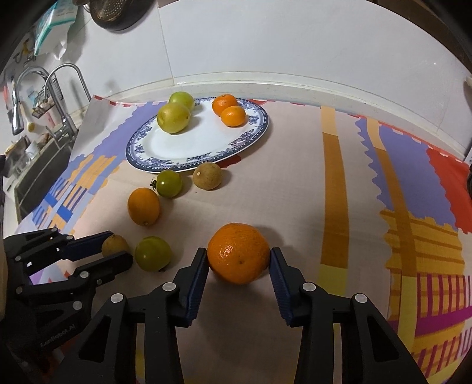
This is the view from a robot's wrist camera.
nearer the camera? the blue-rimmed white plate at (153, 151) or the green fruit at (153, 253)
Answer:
Pretty sure it's the green fruit.
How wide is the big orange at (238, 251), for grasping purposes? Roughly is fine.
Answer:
Approximately 4 cm.
